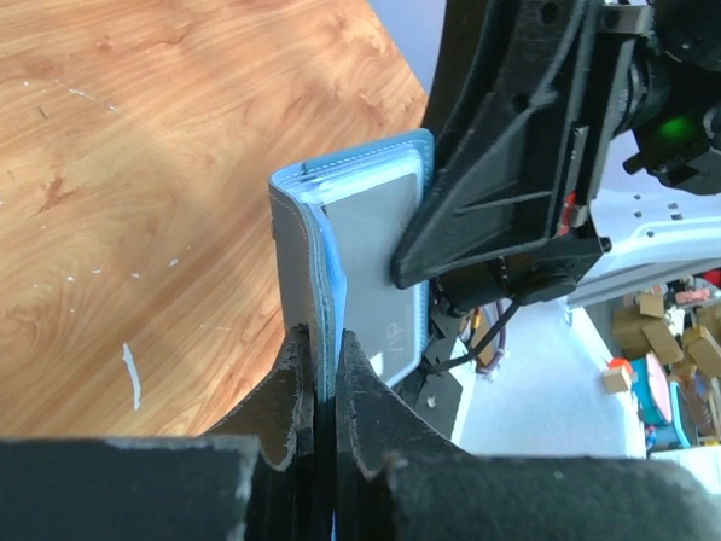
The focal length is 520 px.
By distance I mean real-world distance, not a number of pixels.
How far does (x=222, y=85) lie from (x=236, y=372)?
21.3cm

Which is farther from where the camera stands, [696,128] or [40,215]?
[696,128]

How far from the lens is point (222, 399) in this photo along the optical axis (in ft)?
0.96

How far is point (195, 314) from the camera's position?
296 mm

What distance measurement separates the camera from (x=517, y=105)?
0.20 meters

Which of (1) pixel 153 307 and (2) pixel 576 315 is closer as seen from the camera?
(1) pixel 153 307

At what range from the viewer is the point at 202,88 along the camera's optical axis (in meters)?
0.36

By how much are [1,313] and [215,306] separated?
0.376 ft

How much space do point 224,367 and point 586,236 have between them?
0.982 ft

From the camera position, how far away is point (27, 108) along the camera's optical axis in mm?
259

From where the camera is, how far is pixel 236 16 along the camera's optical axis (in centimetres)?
42.2

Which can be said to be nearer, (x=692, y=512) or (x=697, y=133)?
(x=692, y=512)

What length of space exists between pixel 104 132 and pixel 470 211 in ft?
0.70

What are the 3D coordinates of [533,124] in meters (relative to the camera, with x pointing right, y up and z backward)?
(0.069, 0.058, -0.214)

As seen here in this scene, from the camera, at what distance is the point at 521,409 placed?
1.865 feet

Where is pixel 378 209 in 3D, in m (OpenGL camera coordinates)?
(0.006, 0.021, -0.183)

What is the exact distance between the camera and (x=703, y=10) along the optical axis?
0.24 meters

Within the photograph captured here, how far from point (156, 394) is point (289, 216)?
16.1 centimetres

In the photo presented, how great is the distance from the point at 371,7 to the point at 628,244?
1.482 ft

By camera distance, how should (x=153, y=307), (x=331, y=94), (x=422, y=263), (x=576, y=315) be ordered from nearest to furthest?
(x=422, y=263) < (x=153, y=307) < (x=331, y=94) < (x=576, y=315)

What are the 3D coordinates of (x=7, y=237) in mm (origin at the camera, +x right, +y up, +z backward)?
(-163, 15, -231)

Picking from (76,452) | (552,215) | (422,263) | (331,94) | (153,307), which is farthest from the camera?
(331,94)

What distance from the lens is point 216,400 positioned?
0.29m
